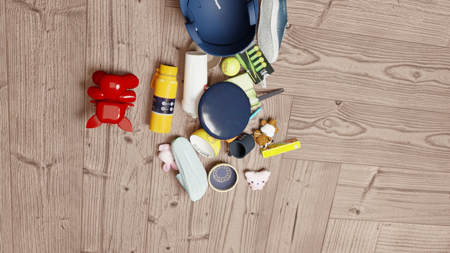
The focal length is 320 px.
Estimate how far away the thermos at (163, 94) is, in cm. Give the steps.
Edge pixels: (167, 65), (157, 132)
Physical size parallel to the image plane ≈ 23.8 cm
Apparent size = √((167 - 157)² + (132 - 65)²) = 68 px
Depth = focal length × physical size / apparent size = 320 × 23.8 / 68 = 112.0 cm
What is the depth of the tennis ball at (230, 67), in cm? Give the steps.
Edge pixels: (230, 56), (230, 76)
Physical size parallel to the image plane ≈ 6.9 cm
Apparent size = 76 - 56 = 20 px
Depth = focal length × physical size / apparent size = 320 × 6.9 / 20 = 110.4 cm
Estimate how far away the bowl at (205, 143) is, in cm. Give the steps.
Edge pixels: (191, 134), (218, 152)
Physical size parallel to the image plane ≈ 11.9 cm
Apparent size = √((218 - 191)² + (152 - 134)²) = 32 px
Depth = focal length × physical size / apparent size = 320 × 11.9 / 32 = 119.0 cm
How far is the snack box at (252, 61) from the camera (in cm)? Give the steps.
Edge pixels: (239, 52), (265, 87)
Physical size parallel to the image plane ≈ 15.2 cm
Apparent size = √((265 - 239)² + (87 - 52)²) = 44 px
Depth = focal length × physical size / apparent size = 320 × 15.2 / 44 = 110.5 cm
